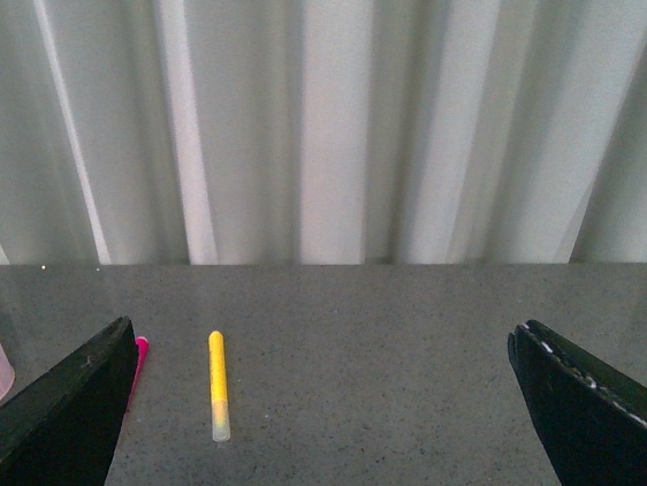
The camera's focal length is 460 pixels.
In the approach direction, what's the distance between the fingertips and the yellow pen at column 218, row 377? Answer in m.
about 0.246 m
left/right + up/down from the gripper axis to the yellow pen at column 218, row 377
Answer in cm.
7.0 cm left, 28.6 cm down
